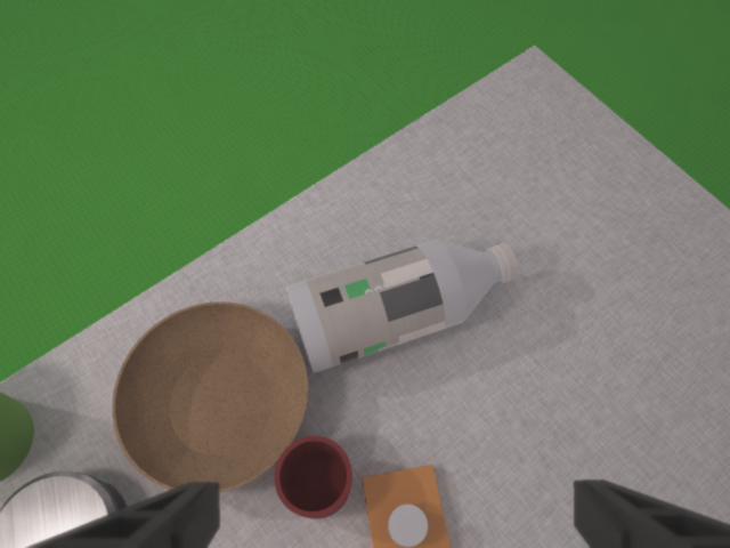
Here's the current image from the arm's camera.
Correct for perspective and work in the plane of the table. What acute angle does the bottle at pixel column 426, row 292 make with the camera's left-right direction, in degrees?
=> 20°
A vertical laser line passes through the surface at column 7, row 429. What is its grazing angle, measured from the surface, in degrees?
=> 2°
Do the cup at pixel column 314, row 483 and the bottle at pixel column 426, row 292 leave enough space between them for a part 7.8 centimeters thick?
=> no
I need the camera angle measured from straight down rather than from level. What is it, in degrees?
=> 25°
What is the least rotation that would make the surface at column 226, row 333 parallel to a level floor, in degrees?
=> 43°
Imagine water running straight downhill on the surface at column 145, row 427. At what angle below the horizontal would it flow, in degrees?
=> 45°
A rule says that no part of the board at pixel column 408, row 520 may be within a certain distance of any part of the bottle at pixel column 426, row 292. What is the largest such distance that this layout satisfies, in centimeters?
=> 8.2 centimeters
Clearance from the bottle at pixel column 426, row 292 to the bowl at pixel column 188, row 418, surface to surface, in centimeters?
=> 0.4 centimeters
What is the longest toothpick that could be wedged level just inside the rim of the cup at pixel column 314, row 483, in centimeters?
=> 4.5 centimeters
